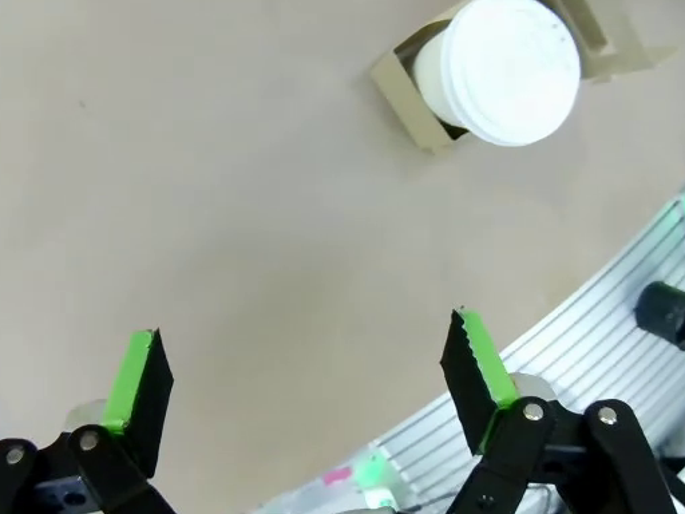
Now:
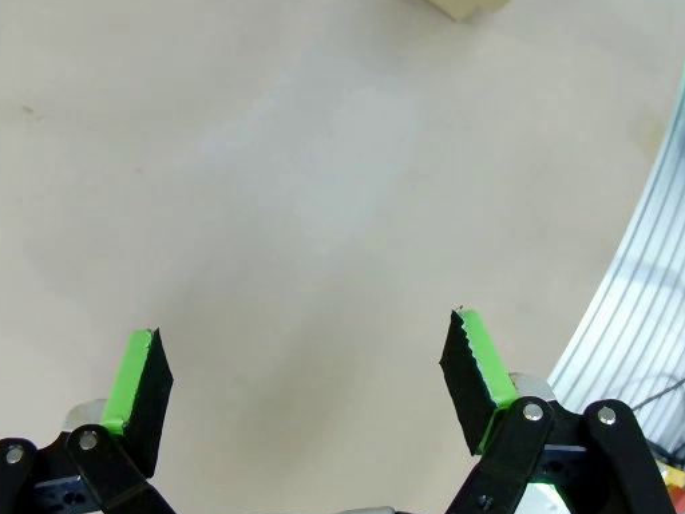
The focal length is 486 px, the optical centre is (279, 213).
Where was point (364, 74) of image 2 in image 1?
[327, 167]
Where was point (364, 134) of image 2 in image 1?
[309, 211]
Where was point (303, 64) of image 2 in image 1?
[284, 145]
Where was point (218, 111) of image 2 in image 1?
[212, 158]
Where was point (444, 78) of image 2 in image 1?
[389, 189]
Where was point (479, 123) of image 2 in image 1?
[402, 232]
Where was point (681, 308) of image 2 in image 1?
hidden
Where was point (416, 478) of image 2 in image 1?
[261, 457]
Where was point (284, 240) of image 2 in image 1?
[225, 262]
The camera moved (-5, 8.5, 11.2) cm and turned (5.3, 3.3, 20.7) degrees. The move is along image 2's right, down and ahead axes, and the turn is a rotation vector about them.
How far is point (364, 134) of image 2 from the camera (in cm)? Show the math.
Match in image 1: (309, 211)
Lens distortion: small
With the camera's turn undone = (309, 211) rotated by (-5.3, -3.3, -20.7) degrees = (287, 250)
Disparity in y = 250 - 134 = 116 px
Pixels from centre = 250 - 213 = 37 px
Depth = (focal length * move down - pixels from centre * move ahead) / disparity = (486 * 8.5 - 37 * 11.2) / 116 = (4131 - 414.4) / 116 = 3716.6 / 116 = 32.0 cm
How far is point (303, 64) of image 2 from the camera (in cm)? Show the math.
Match in image 1: (284, 145)
Lens distortion: small
With the camera's turn undone = (284, 145) rotated by (-5.3, -3.3, -20.7) degrees = (240, 197)
Disparity in y = 197 - 64 = 133 px
Pixels from centre = 197 - 213 = -16 px
Depth = (focal length * move down - pixels from centre * move ahead) / disparity = (486 * 8.5 - (-16) * 11.2) / 133 = (4131 - (-179.2)) / 133 = 4310.2 / 133 = 32.4 cm
